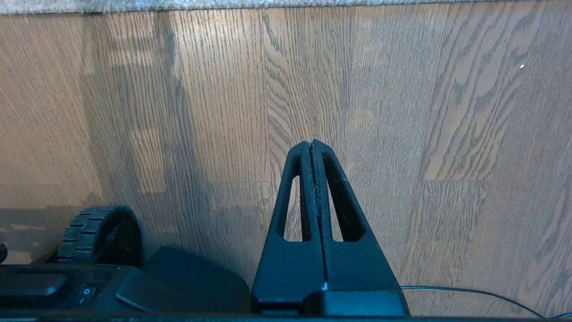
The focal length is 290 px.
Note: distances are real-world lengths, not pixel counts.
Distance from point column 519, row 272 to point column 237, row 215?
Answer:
0.556 meters
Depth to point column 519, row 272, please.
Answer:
0.558 meters
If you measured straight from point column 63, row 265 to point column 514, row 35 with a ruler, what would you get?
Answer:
0.672 meters
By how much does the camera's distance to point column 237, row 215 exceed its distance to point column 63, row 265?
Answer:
0.153 meters
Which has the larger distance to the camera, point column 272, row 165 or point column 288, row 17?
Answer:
point column 272, row 165
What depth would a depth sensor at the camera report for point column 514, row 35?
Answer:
0.388 meters
